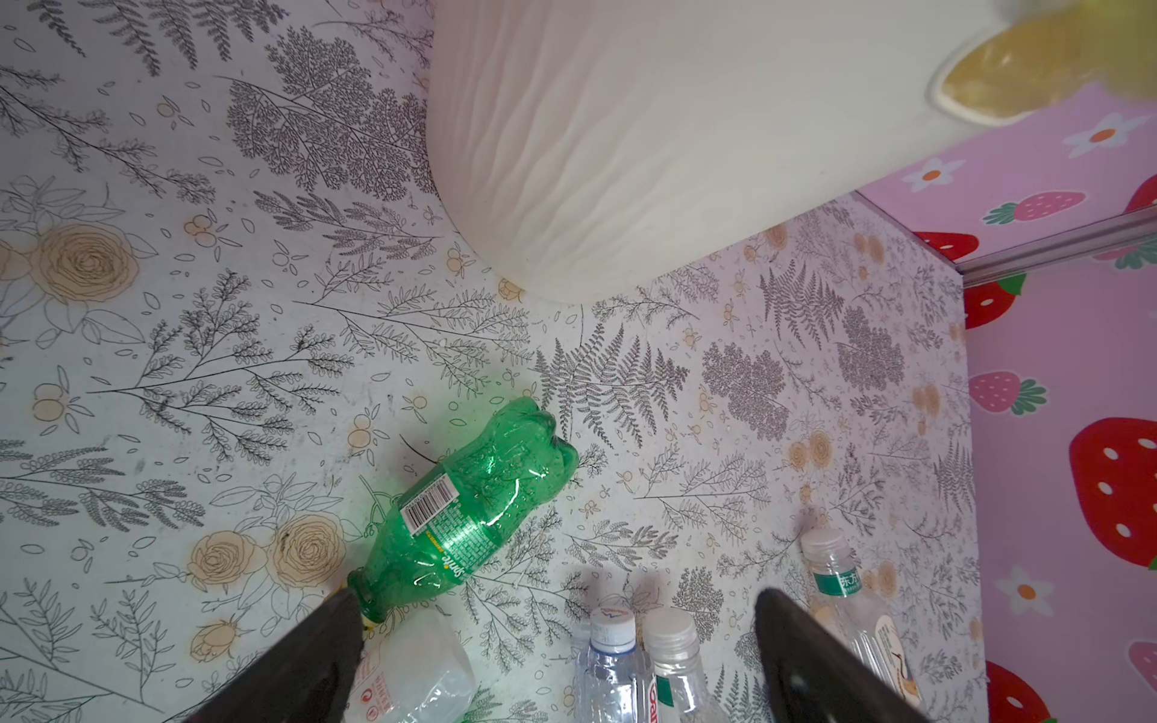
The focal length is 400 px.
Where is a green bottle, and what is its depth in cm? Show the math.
Pixel: (460, 513)
Edges: (423, 477), (492, 553)
Size in the image = √((492 − 423)² + (553 − 477)²) = 103 px
Actual size ≈ 5.7 cm
Depth = focal length × actual size ÷ size in the image = 400 × 5.7 ÷ 103 = 22.1 cm
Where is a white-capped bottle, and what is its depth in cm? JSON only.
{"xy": [849, 608], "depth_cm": 38.7}
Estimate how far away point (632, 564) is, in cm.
33.7
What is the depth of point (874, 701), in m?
0.06
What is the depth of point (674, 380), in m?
0.38
